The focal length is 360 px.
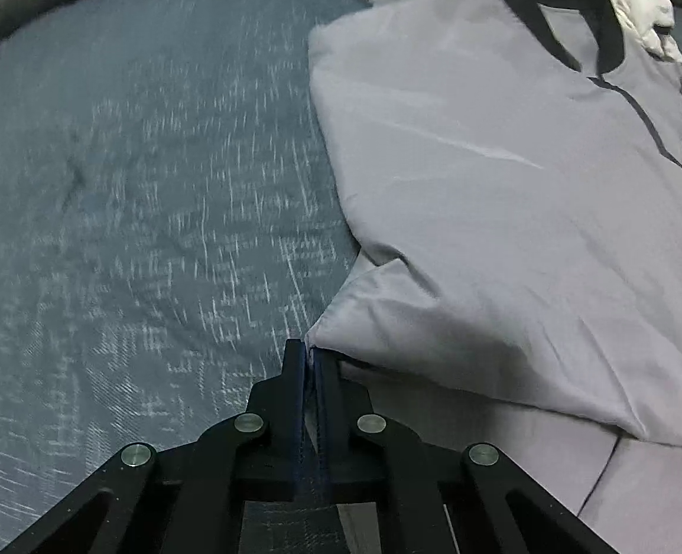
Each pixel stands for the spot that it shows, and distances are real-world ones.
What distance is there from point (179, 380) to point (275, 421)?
63mm

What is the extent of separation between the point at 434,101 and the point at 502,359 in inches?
5.36

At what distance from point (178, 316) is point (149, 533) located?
0.099 meters

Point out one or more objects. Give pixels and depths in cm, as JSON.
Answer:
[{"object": "lilac garment", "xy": [512, 206], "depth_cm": 15.4}, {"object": "blue-grey bedspread", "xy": [98, 235], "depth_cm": 15.8}]

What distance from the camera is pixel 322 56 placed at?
7.81 inches

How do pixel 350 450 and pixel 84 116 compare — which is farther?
pixel 84 116

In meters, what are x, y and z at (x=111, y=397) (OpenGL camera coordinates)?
(-0.091, -0.051, -0.122)

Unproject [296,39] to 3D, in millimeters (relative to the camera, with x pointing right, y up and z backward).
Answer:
(-30, 181, -238)

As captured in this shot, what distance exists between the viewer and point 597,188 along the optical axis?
6.15 inches

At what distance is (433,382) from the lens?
131 mm

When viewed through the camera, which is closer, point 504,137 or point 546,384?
point 546,384

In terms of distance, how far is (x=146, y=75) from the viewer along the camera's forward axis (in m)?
0.227

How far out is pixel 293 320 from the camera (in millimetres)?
140

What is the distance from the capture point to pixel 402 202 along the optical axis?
0.160m

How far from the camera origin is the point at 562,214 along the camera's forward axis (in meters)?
0.152

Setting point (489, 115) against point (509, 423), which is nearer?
point (509, 423)

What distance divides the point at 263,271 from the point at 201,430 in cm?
6.9

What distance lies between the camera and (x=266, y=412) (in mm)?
88
